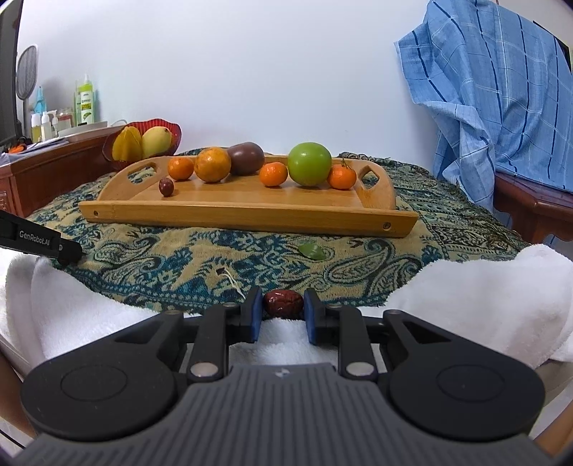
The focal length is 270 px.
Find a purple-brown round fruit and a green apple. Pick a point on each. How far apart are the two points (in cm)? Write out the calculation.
Purple-brown round fruit: at (281, 303), depth ≈ 12.4 cm
Green apple: at (309, 159), depth ≈ 32.4 cm
Offset across the image ≈ 12.7 cm
Depth offset = 32.4 − 12.4 = 20.0 cm
Straight-line distance = √(offset across the image² + depth offset²) = √(12.7² + 20.0²) = 23.7 cm
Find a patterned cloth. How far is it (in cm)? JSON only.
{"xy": [156, 267], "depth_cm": 20.5}
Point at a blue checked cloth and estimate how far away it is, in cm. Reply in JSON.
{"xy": [478, 58], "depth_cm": 50.4}
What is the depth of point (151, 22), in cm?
62.5
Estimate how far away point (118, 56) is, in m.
0.674
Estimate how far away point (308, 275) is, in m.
0.203
